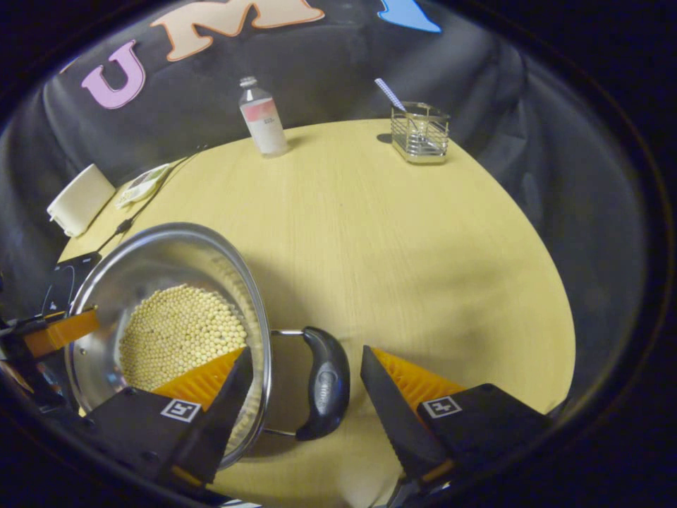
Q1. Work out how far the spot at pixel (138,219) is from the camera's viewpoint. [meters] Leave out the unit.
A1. 0.324

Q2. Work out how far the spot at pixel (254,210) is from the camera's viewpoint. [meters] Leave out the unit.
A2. 0.296

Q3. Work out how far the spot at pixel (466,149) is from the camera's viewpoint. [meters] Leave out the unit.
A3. 0.584

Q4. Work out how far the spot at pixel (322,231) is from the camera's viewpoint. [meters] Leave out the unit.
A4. 0.262

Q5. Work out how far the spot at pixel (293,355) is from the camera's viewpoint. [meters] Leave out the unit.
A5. 0.176

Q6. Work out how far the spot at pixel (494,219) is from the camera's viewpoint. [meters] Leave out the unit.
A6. 0.262

